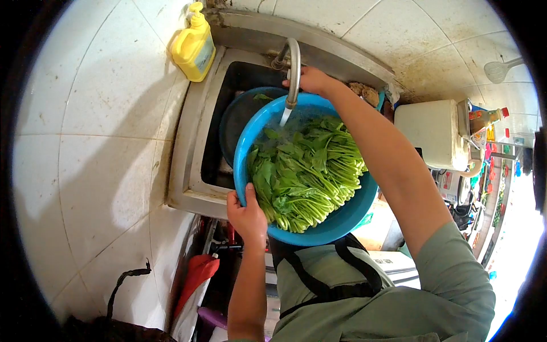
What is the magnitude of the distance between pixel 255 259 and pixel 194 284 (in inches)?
21.41

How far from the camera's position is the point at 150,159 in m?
0.343

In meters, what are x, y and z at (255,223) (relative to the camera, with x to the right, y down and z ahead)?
(-0.051, 0.109, 0.356)

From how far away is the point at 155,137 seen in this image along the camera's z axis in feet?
1.132

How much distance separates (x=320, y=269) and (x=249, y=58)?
0.635 meters

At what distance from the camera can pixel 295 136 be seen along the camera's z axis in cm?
45.1

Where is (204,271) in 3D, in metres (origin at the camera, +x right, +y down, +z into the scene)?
(-0.356, 0.471, 0.676)

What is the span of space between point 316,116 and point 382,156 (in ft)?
0.813

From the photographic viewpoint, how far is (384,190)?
26.2 centimetres

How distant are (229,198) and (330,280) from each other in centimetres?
28.8

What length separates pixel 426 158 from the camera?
0.445 meters

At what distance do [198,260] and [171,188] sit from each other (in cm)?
50.7

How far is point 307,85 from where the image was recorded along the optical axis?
387 mm

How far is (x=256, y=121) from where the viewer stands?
40.3 centimetres

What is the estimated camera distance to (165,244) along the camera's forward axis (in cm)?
50.1

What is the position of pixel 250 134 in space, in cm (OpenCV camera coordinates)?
(-6.9, -8.6, 40.0)

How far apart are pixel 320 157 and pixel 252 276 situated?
0.320 metres

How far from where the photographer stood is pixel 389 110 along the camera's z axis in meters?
0.569
